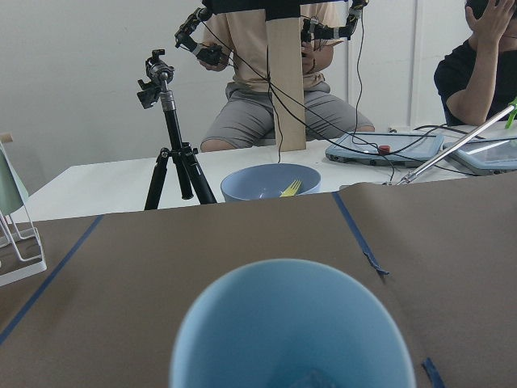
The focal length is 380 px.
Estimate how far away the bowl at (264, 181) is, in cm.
74.1
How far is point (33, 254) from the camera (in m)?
0.53
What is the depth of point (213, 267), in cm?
46.6
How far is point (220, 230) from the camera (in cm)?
55.2
